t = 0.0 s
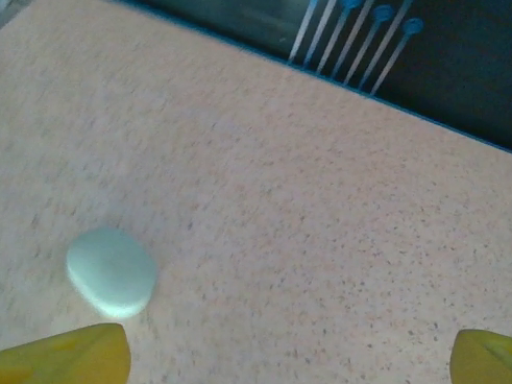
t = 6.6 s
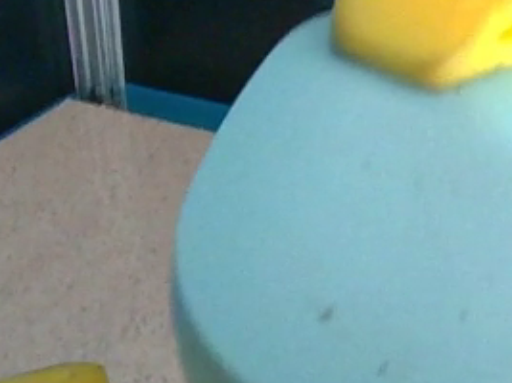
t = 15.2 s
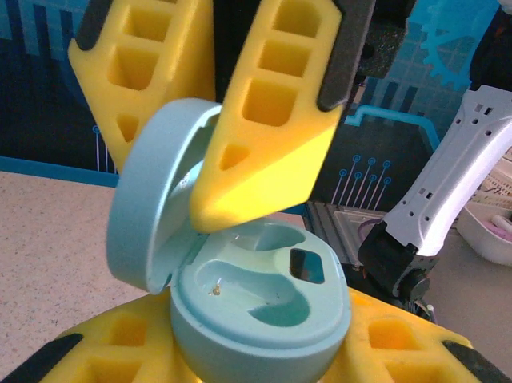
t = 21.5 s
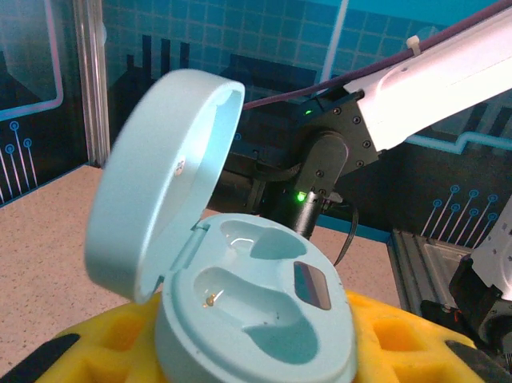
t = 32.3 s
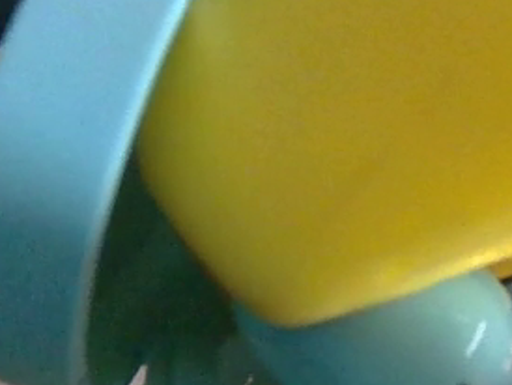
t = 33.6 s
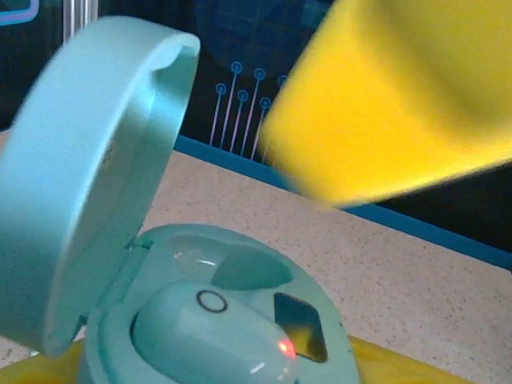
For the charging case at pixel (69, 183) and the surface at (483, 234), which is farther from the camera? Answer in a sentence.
Given the charging case at pixel (69, 183) and the surface at (483, 234), the farther one from the lens is the surface at (483, 234).
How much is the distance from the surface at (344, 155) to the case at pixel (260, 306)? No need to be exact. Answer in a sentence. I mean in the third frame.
The actual distance between the surface at (344, 155) and the case at pixel (260, 306) is close to 65 centimeters.
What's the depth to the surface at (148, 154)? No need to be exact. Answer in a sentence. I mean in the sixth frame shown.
From where the picture was taken, the surface at (148, 154) is about 8 centimeters away.
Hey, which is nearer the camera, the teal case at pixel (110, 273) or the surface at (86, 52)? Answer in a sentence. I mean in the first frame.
Depth-wise, of the teal case at pixel (110, 273) and the surface at (86, 52), the nearer is the teal case at pixel (110, 273).
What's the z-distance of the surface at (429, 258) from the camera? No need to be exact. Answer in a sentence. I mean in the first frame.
The camera sees the surface at (429, 258) at a depth of 35 centimeters.
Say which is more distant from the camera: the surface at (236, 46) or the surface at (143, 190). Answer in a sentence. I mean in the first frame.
Depth comparison of the surface at (236, 46) and the surface at (143, 190): the farther is the surface at (236, 46).
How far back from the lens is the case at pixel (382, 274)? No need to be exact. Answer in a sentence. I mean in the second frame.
The case at pixel (382, 274) has a depth from the camera of 6 centimeters.
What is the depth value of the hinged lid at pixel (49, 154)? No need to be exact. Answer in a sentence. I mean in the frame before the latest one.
The estimated depth of the hinged lid at pixel (49, 154) from the camera is 4 centimeters.
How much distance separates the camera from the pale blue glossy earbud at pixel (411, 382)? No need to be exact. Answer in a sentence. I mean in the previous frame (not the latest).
The pale blue glossy earbud at pixel (411, 382) is at a depth of 4 centimeters.
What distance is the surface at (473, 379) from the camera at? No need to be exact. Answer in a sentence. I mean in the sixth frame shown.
From where the picture was taken, the surface at (473, 379) is about 42 centimeters away.
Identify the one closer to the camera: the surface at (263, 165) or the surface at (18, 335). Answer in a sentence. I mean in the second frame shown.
From the camera's viewpoint, the closer of the surface at (263, 165) and the surface at (18, 335) is the surface at (263, 165).
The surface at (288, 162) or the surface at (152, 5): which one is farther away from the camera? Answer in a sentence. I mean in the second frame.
Between the surface at (152, 5) and the surface at (288, 162), the one that lies farther from the camera is the surface at (152, 5).
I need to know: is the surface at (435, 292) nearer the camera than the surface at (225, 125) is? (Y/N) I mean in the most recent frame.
Y
